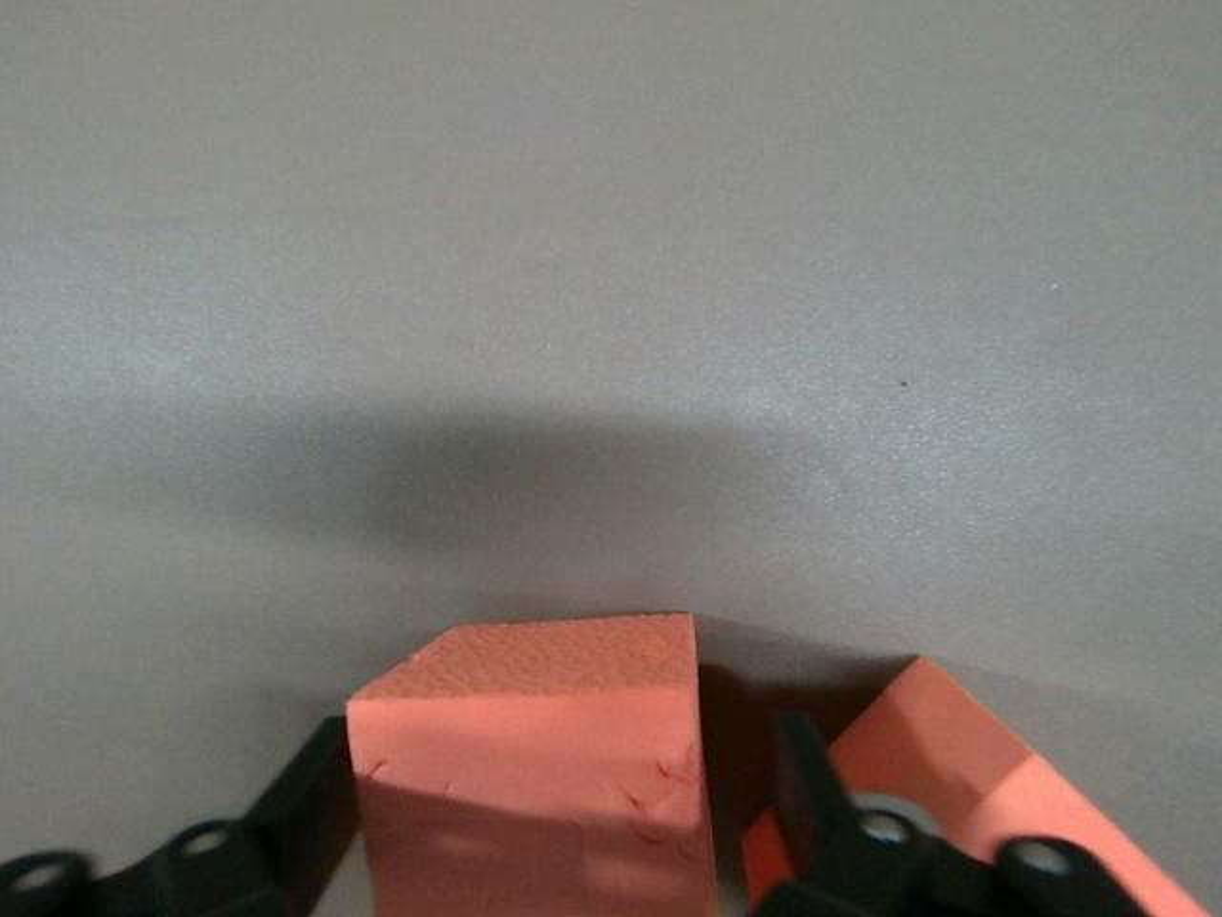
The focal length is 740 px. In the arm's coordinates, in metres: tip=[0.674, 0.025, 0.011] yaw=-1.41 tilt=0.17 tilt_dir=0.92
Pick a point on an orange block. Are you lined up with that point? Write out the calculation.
Orange block: at (526, 755)
Going straight down, the gripper lands at: (566, 730)
Offset right in the image ≈ 0.001 m
Offset up in the image ≈ 0.011 m (as if seen from straight overhead; perspective puts the point's pixel below the landing spot)
Image right, in the arm's axes = (cos(yaw), sin(yaw)) = (cos(-1.41), sin(-1.41)) = (0.160, -0.987)
Image up, in the arm's axes = (-sin(yaw), cos(yaw)) = (0.987, 0.160)
Move = offset right × image right + offset up × image up = 0.001 × (0.160, -0.987) + 0.011 × (0.987, 0.160) = (0.011, 0.001) m
Target = tip + move = (0.674, 0.025) + (0.011, 0.001) = (0.685, 0.026) m
Length of the move = √(0.011² + 0.001²) = 0.011 m
Lined up (within 0.02 m)? 0.011 < 0.02, so yes
